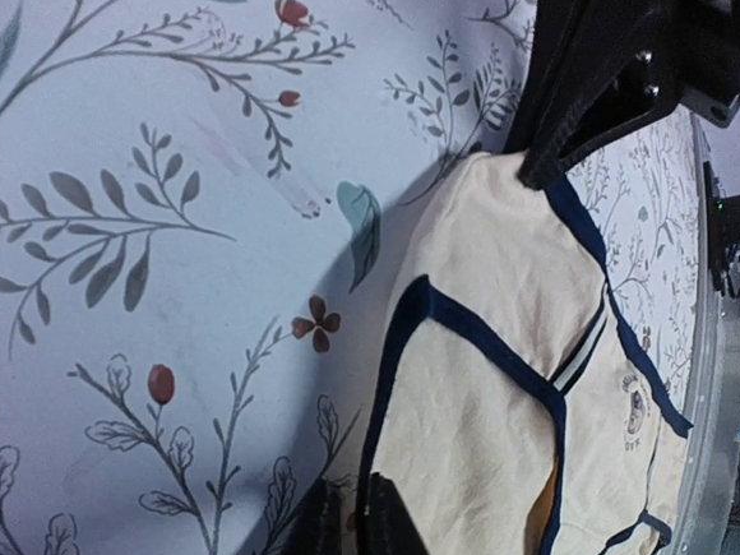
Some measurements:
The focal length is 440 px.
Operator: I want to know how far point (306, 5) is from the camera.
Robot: Approx. 4.4 inches
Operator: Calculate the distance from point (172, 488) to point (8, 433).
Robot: Approx. 1.4 inches
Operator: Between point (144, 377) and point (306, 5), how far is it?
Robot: Approx. 4.3 inches
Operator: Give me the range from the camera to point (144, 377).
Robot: Approx. 3.0 inches
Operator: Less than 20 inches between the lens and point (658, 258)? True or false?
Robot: True
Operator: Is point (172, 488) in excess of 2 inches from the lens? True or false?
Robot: True
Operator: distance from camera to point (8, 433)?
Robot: Approx. 2.3 inches
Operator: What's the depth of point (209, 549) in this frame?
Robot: Approx. 3.1 inches
